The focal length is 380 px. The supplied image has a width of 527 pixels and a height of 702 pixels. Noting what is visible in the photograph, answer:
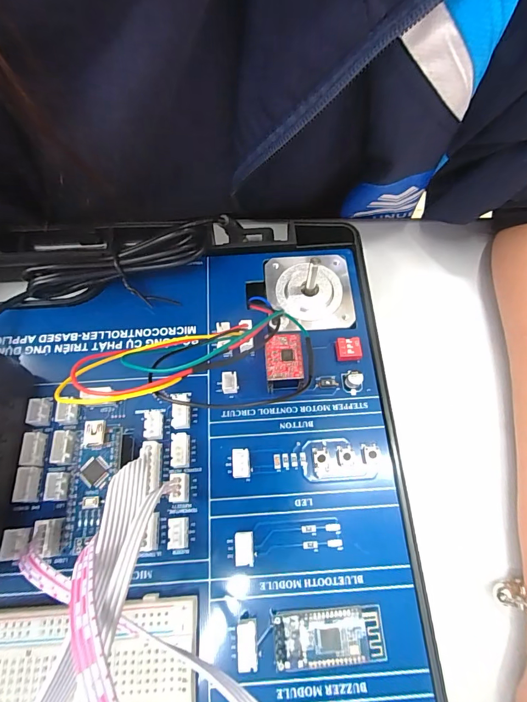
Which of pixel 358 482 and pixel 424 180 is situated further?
pixel 424 180

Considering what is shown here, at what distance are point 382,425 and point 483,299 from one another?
12.2cm

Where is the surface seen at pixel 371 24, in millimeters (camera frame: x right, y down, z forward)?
(38, -114, 132)

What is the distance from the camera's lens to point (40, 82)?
0.14 metres

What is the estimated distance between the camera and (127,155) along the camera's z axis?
0.18 meters

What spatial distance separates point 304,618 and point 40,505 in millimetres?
109

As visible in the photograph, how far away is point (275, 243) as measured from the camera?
196mm

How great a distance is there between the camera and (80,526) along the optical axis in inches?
5.31

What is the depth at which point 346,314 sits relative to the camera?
181 mm

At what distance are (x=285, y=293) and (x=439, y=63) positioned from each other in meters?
0.11

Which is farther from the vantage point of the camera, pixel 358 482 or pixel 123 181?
pixel 123 181

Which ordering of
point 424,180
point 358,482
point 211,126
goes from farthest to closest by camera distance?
point 424,180, point 211,126, point 358,482

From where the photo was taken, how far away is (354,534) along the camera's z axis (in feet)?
0.47

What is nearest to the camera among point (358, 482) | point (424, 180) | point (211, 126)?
point (358, 482)

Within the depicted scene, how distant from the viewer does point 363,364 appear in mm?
172

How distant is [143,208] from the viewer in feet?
0.68

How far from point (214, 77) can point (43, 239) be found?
0.12 metres

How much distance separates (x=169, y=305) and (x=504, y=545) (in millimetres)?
195

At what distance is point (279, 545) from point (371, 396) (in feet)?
0.24

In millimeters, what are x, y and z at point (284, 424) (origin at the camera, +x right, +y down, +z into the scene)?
(9, 32, 162)

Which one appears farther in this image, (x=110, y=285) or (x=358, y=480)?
(x=110, y=285)

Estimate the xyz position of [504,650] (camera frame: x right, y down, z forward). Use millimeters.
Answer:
(102, 127, 160)

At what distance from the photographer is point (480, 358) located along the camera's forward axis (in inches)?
8.58
